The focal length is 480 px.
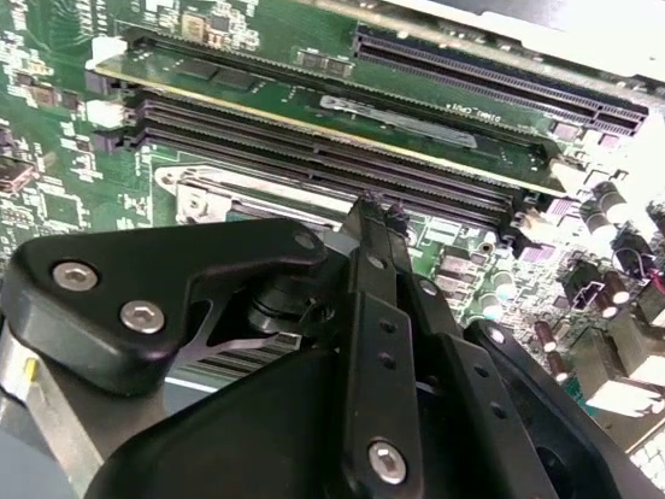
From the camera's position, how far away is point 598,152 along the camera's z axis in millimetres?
158

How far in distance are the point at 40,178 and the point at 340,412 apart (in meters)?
0.179

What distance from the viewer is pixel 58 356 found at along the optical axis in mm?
69

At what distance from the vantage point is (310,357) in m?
0.085

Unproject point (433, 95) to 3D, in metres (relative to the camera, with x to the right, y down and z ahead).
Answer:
(0.032, -0.049, 0.153)

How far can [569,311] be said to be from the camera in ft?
0.656

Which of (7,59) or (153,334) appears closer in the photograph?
(153,334)

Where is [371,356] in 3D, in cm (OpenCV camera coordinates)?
(0.7, 1.8, 8.0)

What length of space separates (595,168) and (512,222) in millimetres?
34

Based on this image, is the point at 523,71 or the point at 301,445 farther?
the point at 523,71

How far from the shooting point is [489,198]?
0.549 feet

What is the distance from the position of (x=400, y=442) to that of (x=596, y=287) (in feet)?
0.480

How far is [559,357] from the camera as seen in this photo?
0.701 ft

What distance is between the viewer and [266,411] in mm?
70

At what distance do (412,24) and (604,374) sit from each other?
0.167 metres

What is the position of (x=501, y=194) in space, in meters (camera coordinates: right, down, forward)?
(0.059, -0.019, 0.166)

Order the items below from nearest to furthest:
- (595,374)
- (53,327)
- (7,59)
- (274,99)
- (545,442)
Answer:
(53,327) < (545,442) < (274,99) < (7,59) < (595,374)

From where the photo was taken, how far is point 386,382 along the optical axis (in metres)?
0.075

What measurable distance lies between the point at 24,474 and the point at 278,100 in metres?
0.197

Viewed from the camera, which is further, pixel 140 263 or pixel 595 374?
pixel 595 374

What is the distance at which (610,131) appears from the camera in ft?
0.500

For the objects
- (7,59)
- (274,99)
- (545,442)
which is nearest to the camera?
(545,442)
